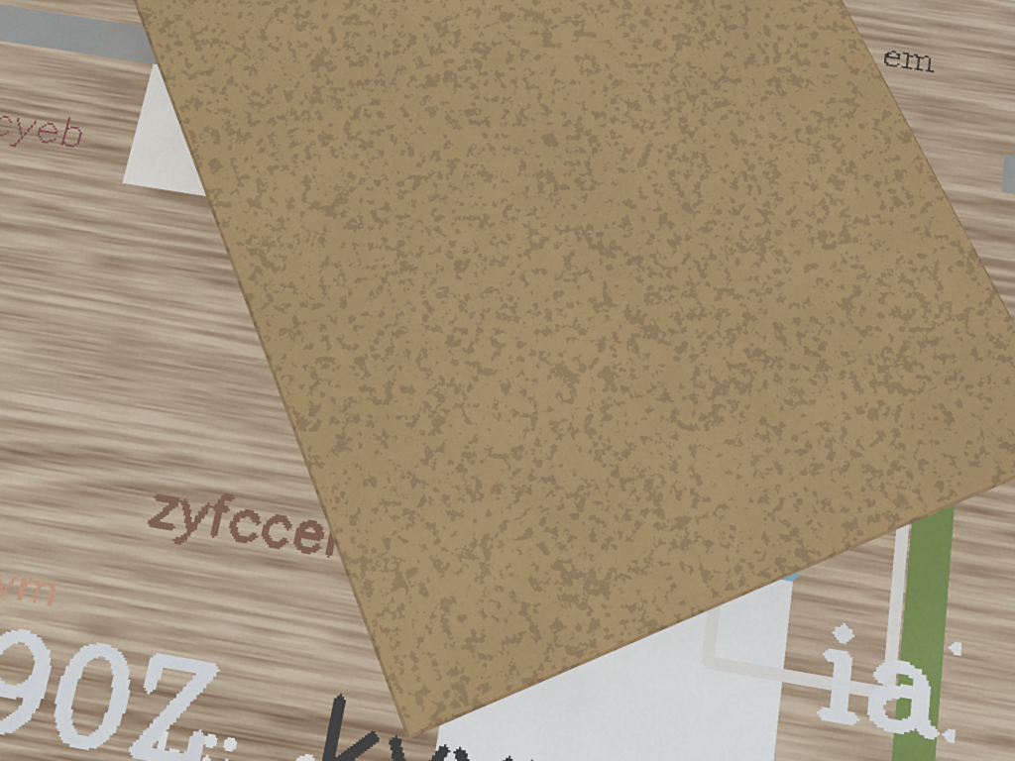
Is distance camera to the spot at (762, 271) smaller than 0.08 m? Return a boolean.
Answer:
false
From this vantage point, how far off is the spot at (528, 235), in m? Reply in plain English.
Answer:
0.202 m or so.
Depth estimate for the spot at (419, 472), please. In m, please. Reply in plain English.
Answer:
0.192 m from the camera.
